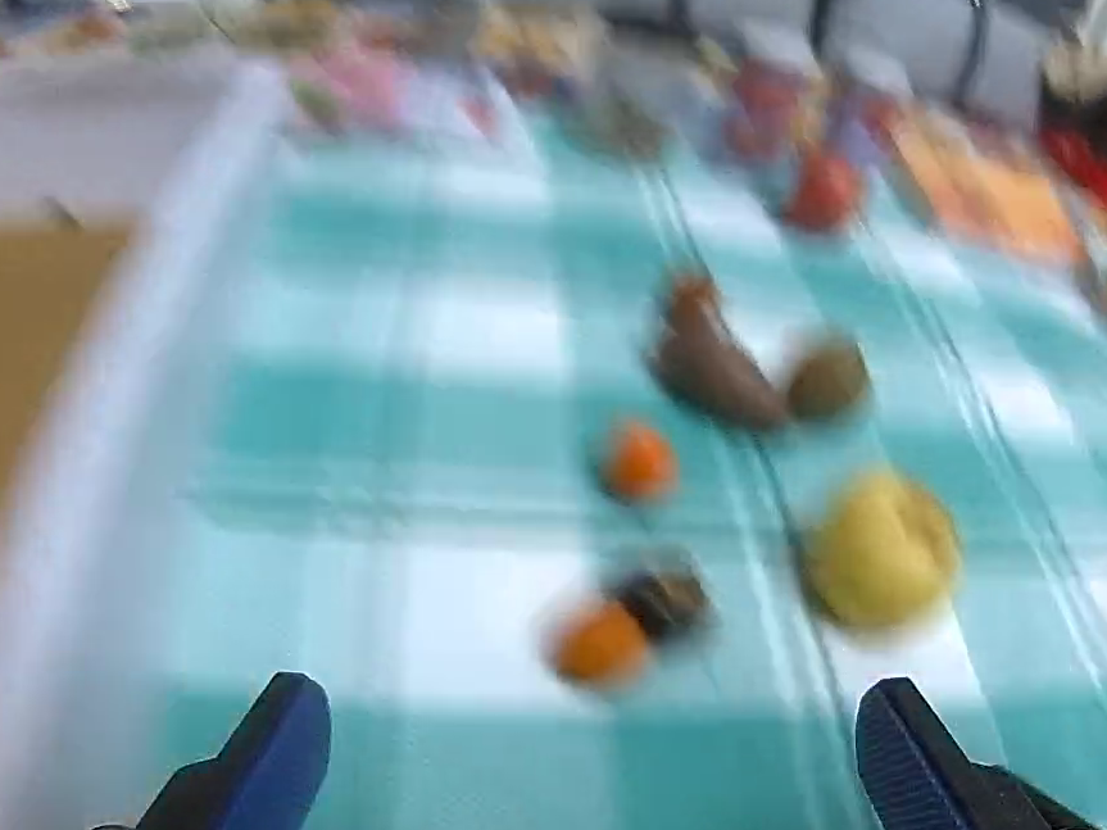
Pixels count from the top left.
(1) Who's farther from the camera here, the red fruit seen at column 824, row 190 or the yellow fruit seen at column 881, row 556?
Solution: the red fruit
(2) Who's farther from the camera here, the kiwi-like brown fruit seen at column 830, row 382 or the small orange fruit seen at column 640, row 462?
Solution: the kiwi-like brown fruit
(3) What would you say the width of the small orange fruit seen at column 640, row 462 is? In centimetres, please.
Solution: 3.4 centimetres
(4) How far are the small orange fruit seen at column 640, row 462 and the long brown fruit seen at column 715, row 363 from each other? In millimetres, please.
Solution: 78 millimetres
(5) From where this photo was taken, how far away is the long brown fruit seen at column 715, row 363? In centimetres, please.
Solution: 37.4 centimetres
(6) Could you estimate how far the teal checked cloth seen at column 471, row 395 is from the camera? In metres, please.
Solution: 0.371 metres
